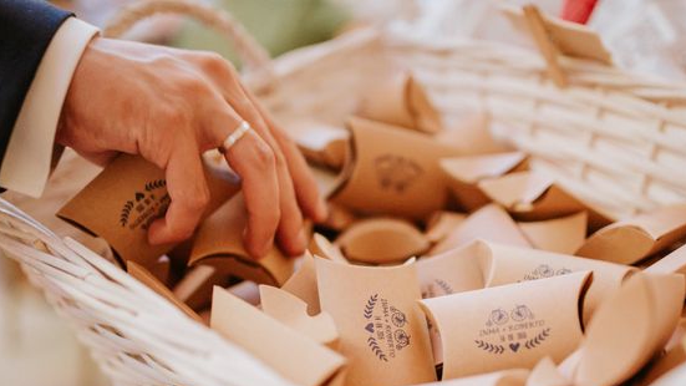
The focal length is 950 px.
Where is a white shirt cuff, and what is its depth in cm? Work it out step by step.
Pixel: (44, 111)
Opposite edges: (15, 189), (76, 19)
Span in the image = sqrt((76 - 15)^2 + (189 - 19)^2) = 181 px
Actual span ≈ 7.5 cm
Depth = focal length * actual span / span in the image = 950 * 7.5 / 181 = 39.4 cm
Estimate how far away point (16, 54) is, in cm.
38.7
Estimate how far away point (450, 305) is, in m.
0.375
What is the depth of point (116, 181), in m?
0.414
